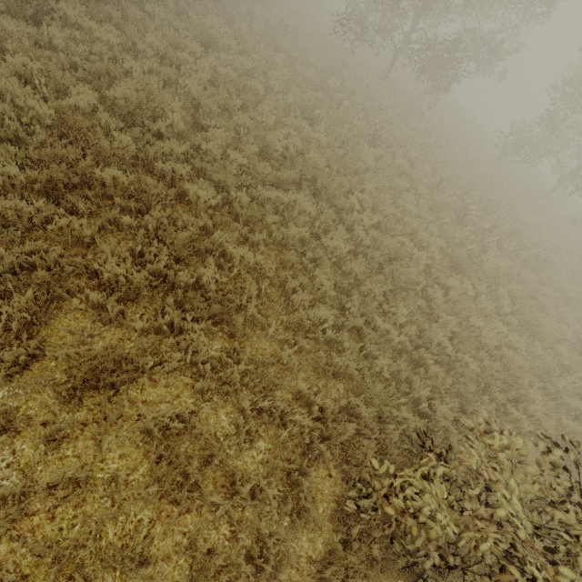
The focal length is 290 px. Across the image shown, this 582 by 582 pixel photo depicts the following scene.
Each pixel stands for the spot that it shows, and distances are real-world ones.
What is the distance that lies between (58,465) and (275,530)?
250cm

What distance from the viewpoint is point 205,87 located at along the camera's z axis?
8.82 metres

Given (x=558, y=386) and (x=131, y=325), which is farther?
(x=558, y=386)

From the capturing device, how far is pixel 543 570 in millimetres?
2432

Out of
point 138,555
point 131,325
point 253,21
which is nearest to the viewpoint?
point 138,555

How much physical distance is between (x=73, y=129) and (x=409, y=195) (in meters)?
9.83

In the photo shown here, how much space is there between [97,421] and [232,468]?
1644mm

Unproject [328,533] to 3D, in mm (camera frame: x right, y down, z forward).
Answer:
(479, 3079, 3697)

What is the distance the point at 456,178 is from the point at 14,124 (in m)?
15.6

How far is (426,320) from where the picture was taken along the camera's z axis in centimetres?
723

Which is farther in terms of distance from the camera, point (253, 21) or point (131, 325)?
point (253, 21)

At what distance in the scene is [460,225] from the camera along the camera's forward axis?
1118cm

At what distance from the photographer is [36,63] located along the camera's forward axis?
5.73m

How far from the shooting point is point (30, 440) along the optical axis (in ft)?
9.92

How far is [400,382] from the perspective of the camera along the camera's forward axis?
551 centimetres

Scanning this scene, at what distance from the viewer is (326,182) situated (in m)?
7.73

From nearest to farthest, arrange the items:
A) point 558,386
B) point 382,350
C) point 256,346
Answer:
point 256,346 → point 382,350 → point 558,386

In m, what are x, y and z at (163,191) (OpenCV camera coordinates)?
(-2.21, -1.72, 5.03)

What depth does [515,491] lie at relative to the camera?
271 centimetres

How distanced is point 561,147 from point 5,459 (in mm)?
29807

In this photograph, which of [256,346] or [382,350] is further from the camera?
[382,350]

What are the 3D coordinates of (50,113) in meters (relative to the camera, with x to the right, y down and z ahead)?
(-4.20, -3.11, 5.09)
